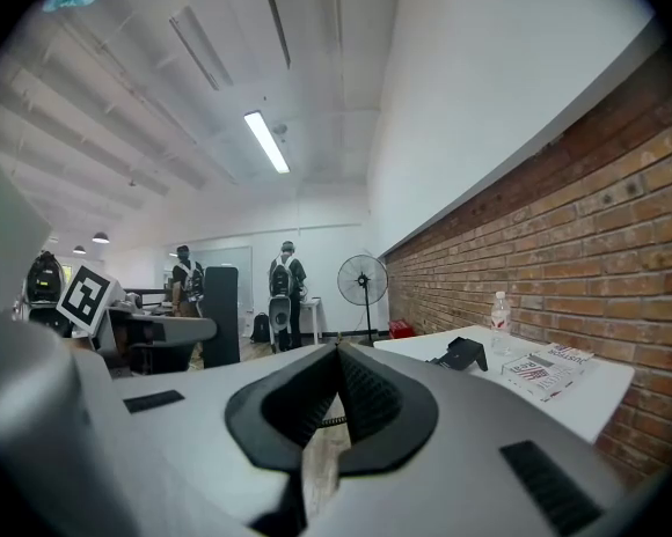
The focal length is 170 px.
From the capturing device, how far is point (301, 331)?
3.184 metres

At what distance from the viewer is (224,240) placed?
11.930 ft

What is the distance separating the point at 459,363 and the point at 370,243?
3051mm

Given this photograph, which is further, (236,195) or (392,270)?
(236,195)

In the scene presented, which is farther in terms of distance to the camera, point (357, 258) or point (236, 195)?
point (236, 195)

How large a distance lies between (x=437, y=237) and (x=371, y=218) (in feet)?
7.239

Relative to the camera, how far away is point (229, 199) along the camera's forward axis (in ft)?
12.005

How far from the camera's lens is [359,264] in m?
2.804

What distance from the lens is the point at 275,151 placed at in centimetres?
209.8

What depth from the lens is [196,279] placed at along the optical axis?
2275mm

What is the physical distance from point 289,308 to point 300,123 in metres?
2.673

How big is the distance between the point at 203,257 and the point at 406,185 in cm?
450.4

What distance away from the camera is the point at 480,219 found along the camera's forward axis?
74.9cm

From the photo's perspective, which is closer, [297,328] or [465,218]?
[465,218]

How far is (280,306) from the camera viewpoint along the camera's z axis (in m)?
2.425

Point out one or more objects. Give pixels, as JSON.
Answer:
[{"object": "white ribbed ceiling", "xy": [197, 54]}]

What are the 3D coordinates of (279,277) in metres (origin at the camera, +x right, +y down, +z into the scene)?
(-0.801, 0.128, 2.435)

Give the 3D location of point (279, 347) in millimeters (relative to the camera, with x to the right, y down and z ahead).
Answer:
(-884, 1261, 2592)
